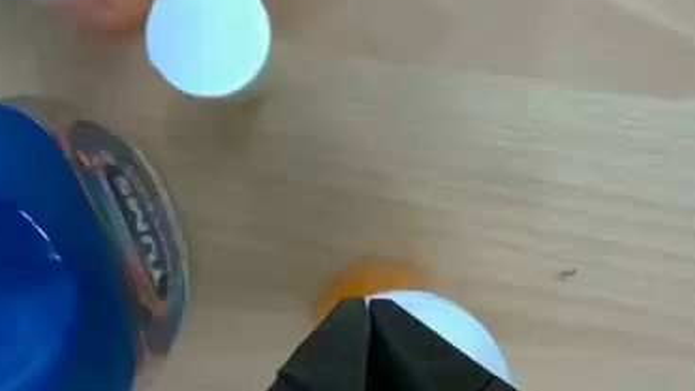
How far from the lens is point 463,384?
7.2 centimetres

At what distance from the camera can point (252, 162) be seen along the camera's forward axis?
19.7cm

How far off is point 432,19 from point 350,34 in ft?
0.087

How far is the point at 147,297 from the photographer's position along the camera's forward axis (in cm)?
13.3

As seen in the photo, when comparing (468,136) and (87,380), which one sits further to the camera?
(468,136)

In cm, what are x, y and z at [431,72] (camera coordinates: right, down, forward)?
(2.6, -3.9, 19.7)

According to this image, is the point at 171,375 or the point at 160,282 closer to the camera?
the point at 160,282

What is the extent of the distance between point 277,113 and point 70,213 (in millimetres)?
94

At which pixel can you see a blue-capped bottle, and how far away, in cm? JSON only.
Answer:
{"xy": [0, 282], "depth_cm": 9.9}

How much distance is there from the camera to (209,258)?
19.9 cm

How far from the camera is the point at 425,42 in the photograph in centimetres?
19.6

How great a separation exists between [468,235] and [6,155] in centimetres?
14.1

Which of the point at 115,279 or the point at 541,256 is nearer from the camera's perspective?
the point at 115,279

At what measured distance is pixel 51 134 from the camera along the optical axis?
0.396ft

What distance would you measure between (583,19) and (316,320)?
129 mm

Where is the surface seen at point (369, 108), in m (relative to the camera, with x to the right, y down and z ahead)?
(0.007, -0.028, 0.197)

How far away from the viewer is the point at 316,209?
0.199 m

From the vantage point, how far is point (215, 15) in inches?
5.02
